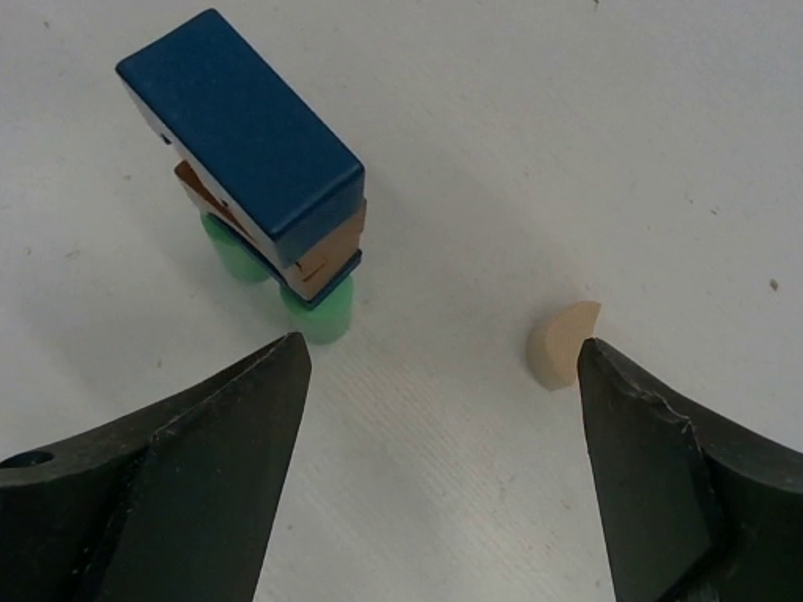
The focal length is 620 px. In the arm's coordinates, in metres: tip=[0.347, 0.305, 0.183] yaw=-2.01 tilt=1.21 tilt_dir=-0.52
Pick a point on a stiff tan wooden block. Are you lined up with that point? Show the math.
Stiff tan wooden block: pixel (556, 339)
Where the gripper would land if it went straight down: (387, 420)
Gap right in the image ≈ 0.077 m
Gap up in the image ≈ 0.037 m
Image right, in the arm's axes = (cos(yaw), sin(yaw)) = (cos(-2.01), sin(-2.01)) = (-0.425, -0.905)
Image up, in the arm's axes = (-sin(yaw), cos(yaw)) = (0.905, -0.425)
Move = gap right × image right + gap up × image up = 0.077 × (-0.425, -0.905) + 0.037 × (0.905, -0.425) = (0.001, -0.085) m
Target = tip + move = (0.347, 0.305) + (0.001, -0.085) = (0.348, 0.220) m
Length of the move = √(0.001² + (-0.085)²) = 0.085 m
Lined up (within 0.02 m)? 0.085 ≥ 0.02, so no
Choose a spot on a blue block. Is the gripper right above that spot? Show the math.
Blue block: pixel (249, 130)
Where the gripper would land if it went straight down: (387, 420)
Gap right in the image ≈ -0.050 m
Gap up in the image ≈ 0.052 m
Image right, in the arm's axes = (cos(yaw), sin(yaw)) = (cos(-2.01), sin(-2.01)) = (-0.425, -0.905)
Image up, in the arm's axes = (-sin(yaw), cos(yaw)) = (0.905, -0.425)
Move = gap right × image right + gap up × image up = -0.050 × (-0.425, -0.905) + 0.052 × (0.905, -0.425) = (0.068, 0.023) m
Target = tip + move = (0.347, 0.305) + (0.068, 0.023) = (0.415, 0.328) m
Length of the move = √(0.068² + 0.023²) = 0.072 m
Lined up (within 0.02 m)? 0.072 ≥ 0.02, so no
